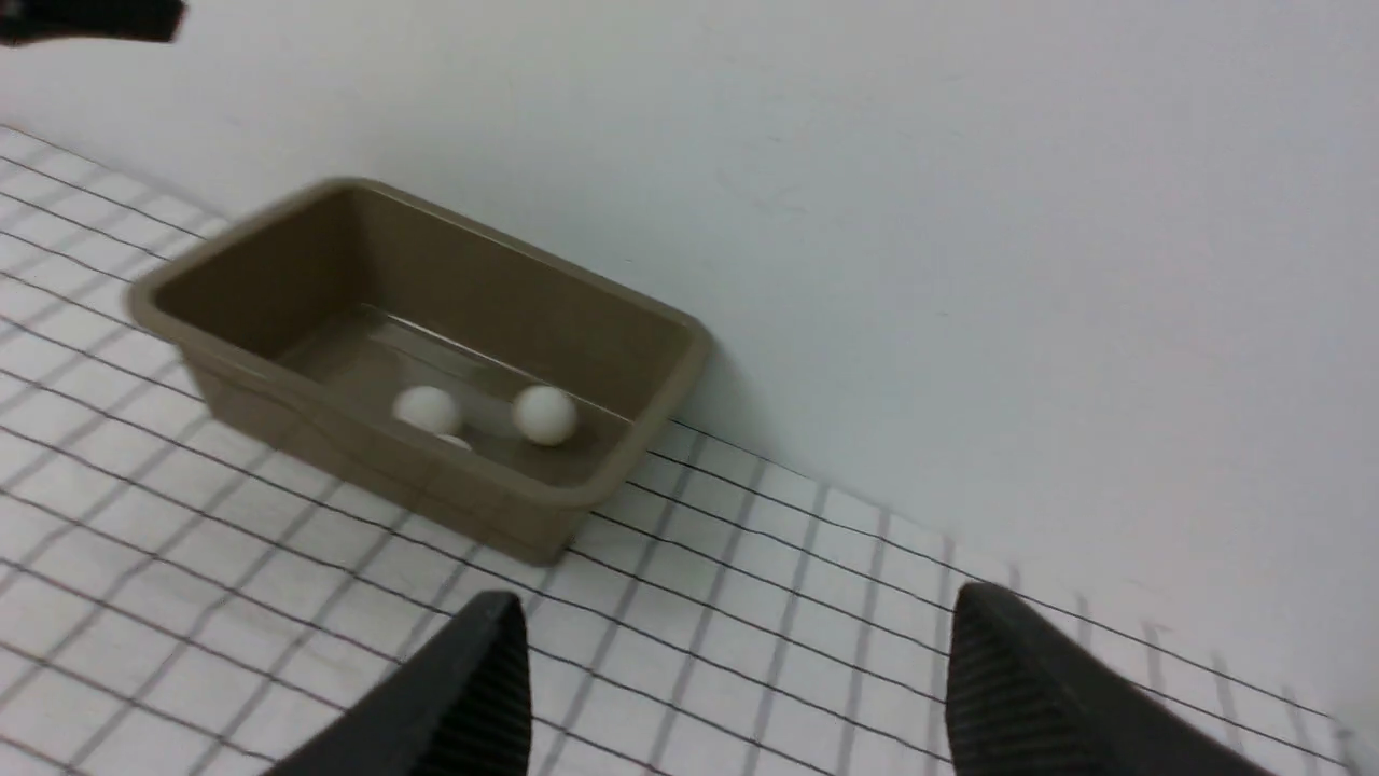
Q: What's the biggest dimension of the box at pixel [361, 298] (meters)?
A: 0.305 metres
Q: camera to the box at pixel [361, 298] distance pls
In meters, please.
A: 0.740 metres
